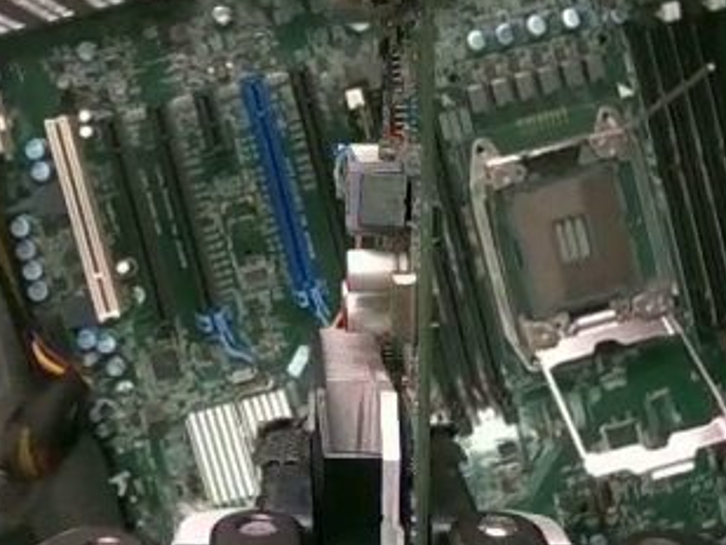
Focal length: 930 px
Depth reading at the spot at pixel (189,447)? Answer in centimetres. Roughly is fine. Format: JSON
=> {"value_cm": 40}
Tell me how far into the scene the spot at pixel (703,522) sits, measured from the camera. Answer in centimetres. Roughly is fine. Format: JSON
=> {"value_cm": 43}
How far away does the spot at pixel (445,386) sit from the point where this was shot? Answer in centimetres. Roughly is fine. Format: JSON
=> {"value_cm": 41}
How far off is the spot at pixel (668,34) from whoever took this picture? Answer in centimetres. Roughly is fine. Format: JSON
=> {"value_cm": 39}
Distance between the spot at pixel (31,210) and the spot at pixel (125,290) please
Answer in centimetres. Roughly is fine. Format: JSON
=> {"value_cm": 5}
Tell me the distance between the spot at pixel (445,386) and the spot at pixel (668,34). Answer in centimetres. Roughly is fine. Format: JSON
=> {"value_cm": 18}
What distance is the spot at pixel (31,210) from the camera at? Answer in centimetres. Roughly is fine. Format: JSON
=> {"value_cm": 38}
